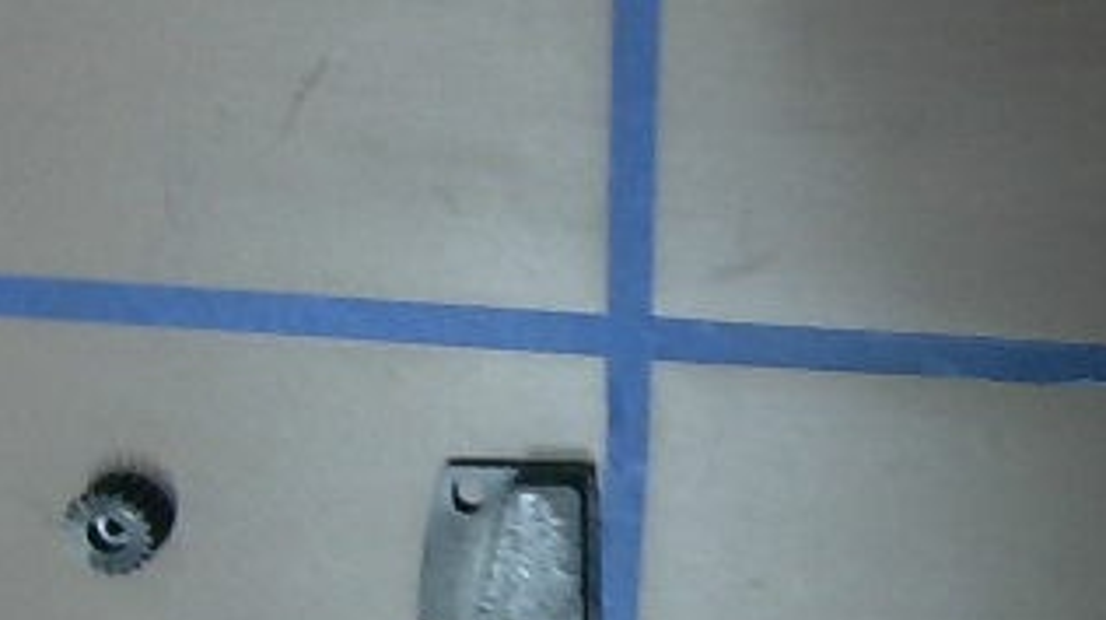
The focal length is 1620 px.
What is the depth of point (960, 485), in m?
0.363
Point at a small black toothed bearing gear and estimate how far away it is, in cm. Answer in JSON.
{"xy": [124, 516], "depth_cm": 36.1}
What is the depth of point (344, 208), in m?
0.349
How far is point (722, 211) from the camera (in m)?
0.346
